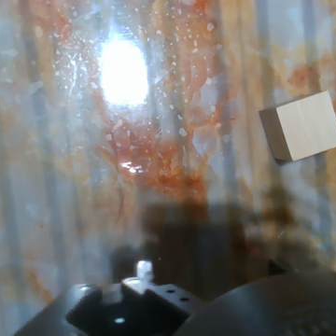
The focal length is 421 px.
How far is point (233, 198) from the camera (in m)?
0.429
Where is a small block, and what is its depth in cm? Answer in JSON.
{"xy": [302, 126], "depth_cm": 37.4}
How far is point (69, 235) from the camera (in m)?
0.430
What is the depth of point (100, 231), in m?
0.430
